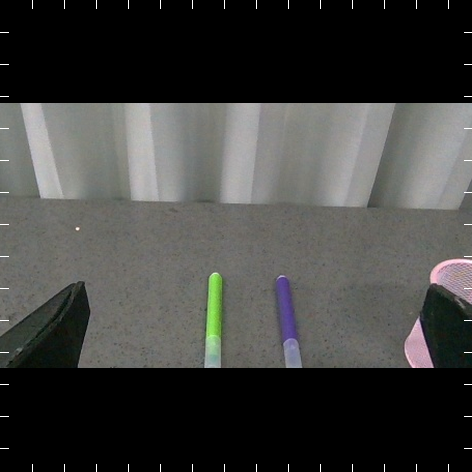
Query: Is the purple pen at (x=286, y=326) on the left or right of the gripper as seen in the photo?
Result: Right for the purple pen at (x=286, y=326).
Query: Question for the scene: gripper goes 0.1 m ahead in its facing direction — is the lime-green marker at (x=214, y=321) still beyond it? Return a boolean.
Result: true
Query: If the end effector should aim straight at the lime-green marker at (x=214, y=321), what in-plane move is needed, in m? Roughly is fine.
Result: Adjust 0.01 m to the left and 0.25 m down.
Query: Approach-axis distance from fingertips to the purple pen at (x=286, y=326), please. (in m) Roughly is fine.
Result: Something like 0.24 m.
